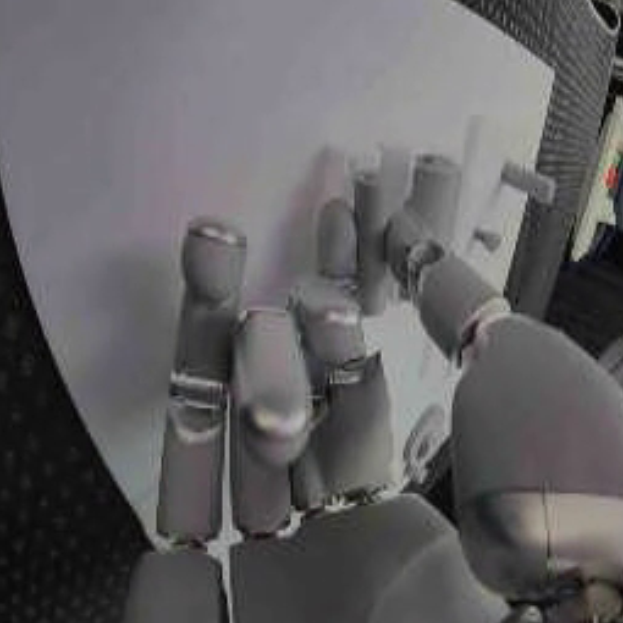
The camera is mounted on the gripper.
Which has the larger depth value, the spot at pixel (277,189) or the spot at pixel (440,128)?
=> The spot at pixel (440,128)
Seen from the camera, which is farther off, the spot at pixel (389,37) or the spot at pixel (199,140)?
=> The spot at pixel (389,37)
depth from camera for the spot at pixel (147,318)
In m, please.
=> Roughly 0.112 metres
What depth does the camera see the spot at pixel (240,116) at in m?
=> Roughly 0.104 metres
How far off is the spot at pixel (262,76) from whoever took this picture in m?
=> Roughly 0.102 metres
what's the real distance the spot at pixel (240,116) to the spot at pixel (277,189)
In m, please.
=> Roughly 0.027 metres
